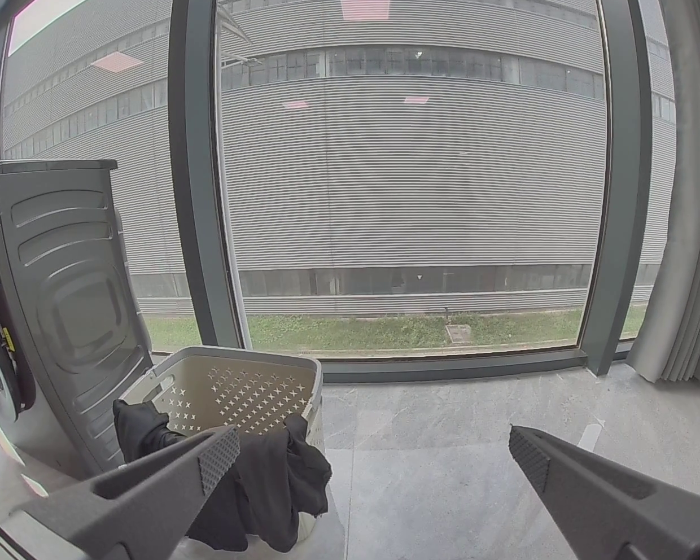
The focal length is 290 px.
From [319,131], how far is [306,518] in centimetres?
101.8

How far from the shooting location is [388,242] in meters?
0.966

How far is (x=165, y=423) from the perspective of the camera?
0.436m

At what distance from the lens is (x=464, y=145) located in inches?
33.43

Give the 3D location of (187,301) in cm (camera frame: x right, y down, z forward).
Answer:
(-63.5, 8.4, 107.0)

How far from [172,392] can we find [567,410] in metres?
1.161

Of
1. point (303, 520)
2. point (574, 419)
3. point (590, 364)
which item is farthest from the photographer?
point (590, 364)

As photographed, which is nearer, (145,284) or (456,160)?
(456,160)

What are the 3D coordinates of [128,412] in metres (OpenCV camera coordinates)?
(-0.388, 0.229, 0.416)

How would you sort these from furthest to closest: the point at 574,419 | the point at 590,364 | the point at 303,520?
the point at 590,364 → the point at 574,419 → the point at 303,520

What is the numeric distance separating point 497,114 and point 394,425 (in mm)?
1045

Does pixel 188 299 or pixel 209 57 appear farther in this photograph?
pixel 188 299

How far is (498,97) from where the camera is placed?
0.787m

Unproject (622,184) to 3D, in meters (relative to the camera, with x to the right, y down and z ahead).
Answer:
(0.947, -0.339, 0.750)

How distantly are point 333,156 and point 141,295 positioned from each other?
0.951 m

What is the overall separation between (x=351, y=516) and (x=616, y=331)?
3.597 feet

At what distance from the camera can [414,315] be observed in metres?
1.043

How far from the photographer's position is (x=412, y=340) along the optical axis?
1.077 m

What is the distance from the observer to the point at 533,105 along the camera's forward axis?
0.782 meters

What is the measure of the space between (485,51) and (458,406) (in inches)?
46.12

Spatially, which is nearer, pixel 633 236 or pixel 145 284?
pixel 633 236

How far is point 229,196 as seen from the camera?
0.947 m

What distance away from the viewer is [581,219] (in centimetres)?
89.0
